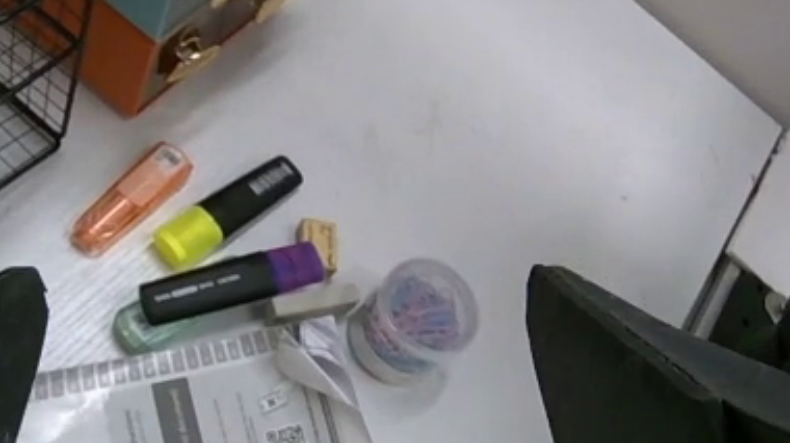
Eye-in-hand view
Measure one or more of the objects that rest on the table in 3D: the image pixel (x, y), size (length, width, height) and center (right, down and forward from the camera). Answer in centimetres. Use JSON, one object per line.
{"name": "clear plastic container", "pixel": [420, 317], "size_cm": [5.7, 5.6, 5.3], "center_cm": [0.6, 6.2, 47.6]}
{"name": "yellow black highlighter", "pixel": [194, 233], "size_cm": [10.4, 2.8, 1.7], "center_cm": [-9.9, -0.6, 48.2]}

